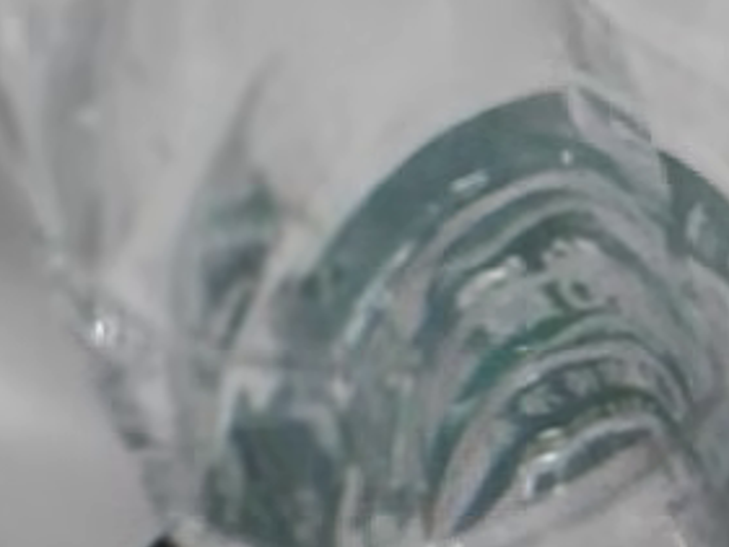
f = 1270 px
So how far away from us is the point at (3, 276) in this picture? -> Approx. 22.2 centimeters.
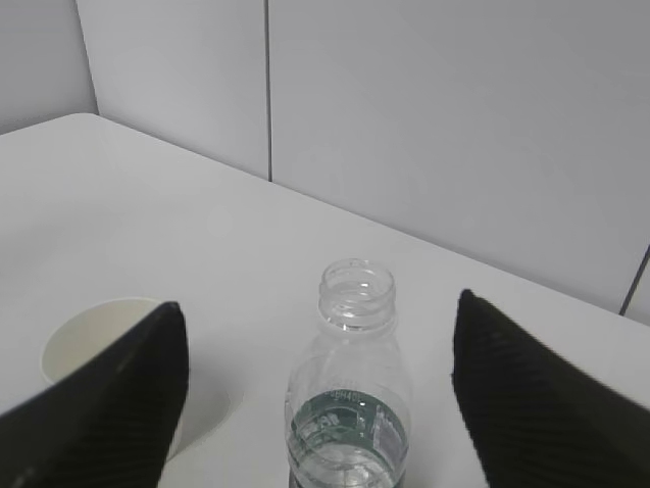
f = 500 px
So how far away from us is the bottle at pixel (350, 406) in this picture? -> Approx. 21.4 centimeters.
